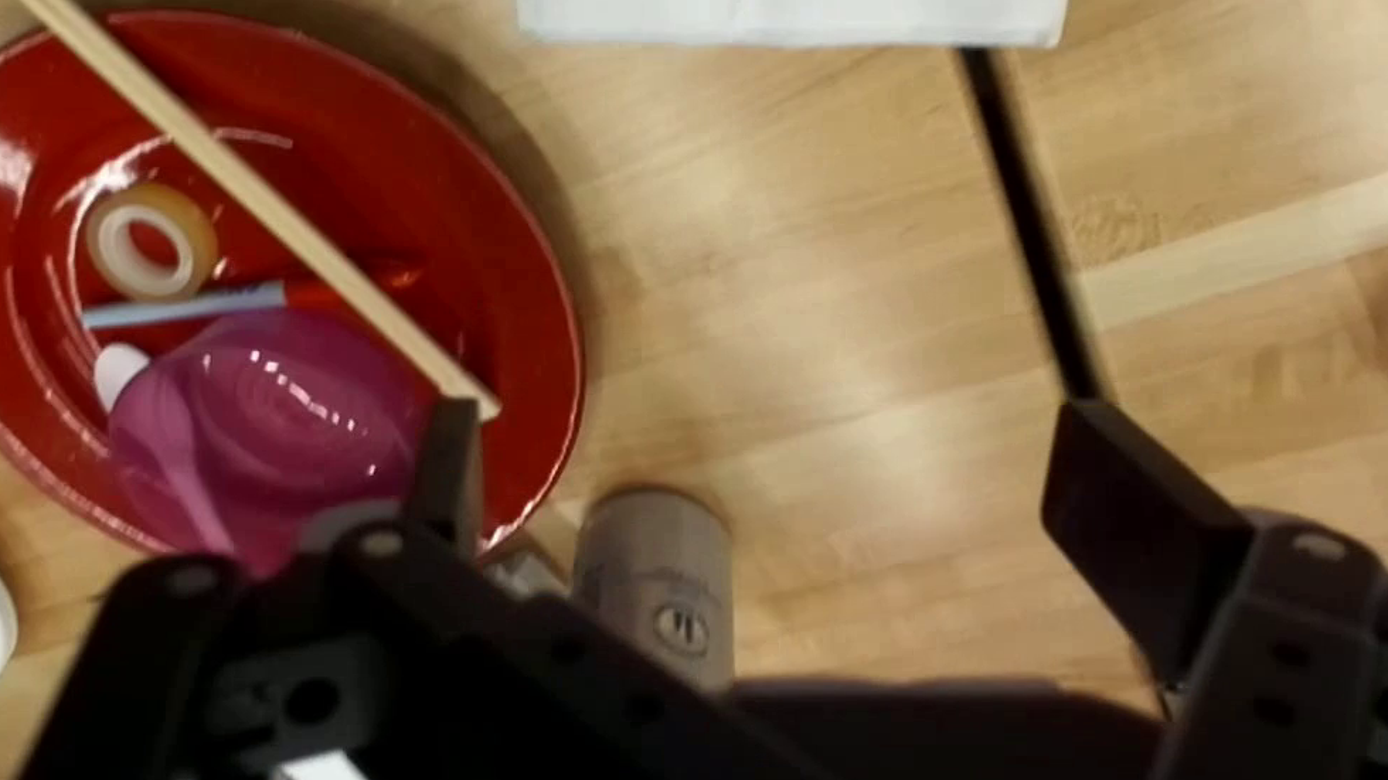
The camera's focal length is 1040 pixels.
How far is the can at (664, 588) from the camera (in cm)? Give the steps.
Real size ≈ 6.2 cm
Edge pixels: (572, 588), (732, 588)
Size in the image = 732 − 572 = 160 px
Depth = focal length × real size ÷ size in the image = 1040 × 6.2 ÷ 160 = 40.3 cm
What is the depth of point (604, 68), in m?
0.338
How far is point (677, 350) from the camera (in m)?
0.392
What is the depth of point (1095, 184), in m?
0.341
